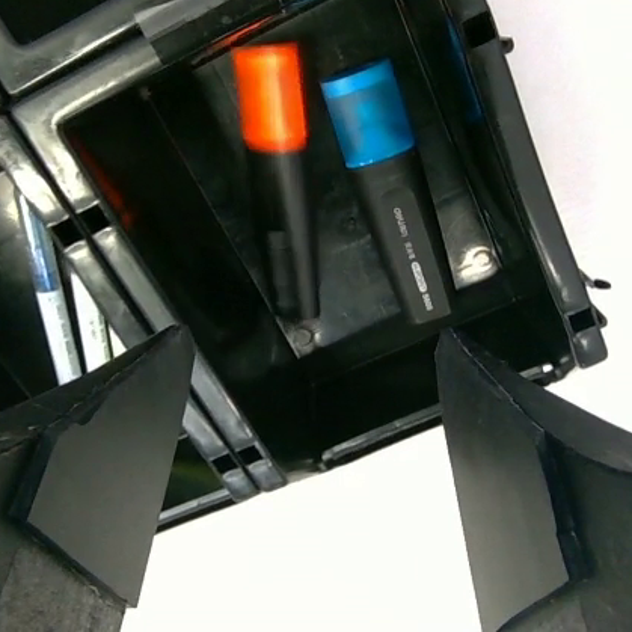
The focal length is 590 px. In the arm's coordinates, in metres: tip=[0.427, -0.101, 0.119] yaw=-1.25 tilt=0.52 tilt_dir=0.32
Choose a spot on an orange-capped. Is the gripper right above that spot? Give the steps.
Orange-capped: pixel (266, 70)
Going straight down, the gripper lands at: (322, 226)
Offset right in the picture ≈ -0.018 m
Offset up in the picture ≈ 0.062 m
Picture right, in the arm's axes = (cos(yaw), sin(yaw)) = (cos(-1.25), sin(-1.25)) = (0.315, -0.949)
Picture up, in the arm's axes = (-sin(yaw), cos(yaw)) = (0.949, 0.315)
Move = offset right × picture right + offset up × picture up = -0.018 × (0.315, -0.949) + 0.062 × (0.949, 0.315) = (0.053, 0.037) m
New position = tip + move = (0.427, -0.101) + (0.053, 0.037) = (0.480, -0.064) m
Length of the move = √(0.053² + 0.037²) = 0.065 m
Lined up (within 0.02 m)? 0.065 ≥ 0.02, so no
